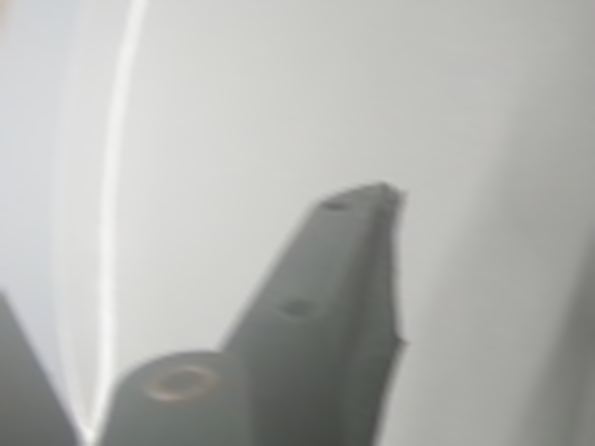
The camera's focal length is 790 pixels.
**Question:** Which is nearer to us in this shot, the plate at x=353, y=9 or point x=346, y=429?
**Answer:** Point x=346, y=429.

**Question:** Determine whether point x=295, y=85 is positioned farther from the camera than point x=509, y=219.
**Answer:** Yes.

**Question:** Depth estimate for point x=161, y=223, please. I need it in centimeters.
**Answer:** 22.8 cm.

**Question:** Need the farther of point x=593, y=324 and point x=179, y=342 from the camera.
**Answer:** Point x=179, y=342.

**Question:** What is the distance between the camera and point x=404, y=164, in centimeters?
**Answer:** 15.0 cm.

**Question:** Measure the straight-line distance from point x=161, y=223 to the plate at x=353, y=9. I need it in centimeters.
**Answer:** 9.1 cm.

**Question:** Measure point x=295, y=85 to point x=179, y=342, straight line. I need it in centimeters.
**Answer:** 7.8 cm.

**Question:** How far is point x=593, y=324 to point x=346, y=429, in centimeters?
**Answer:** 5.7 cm.

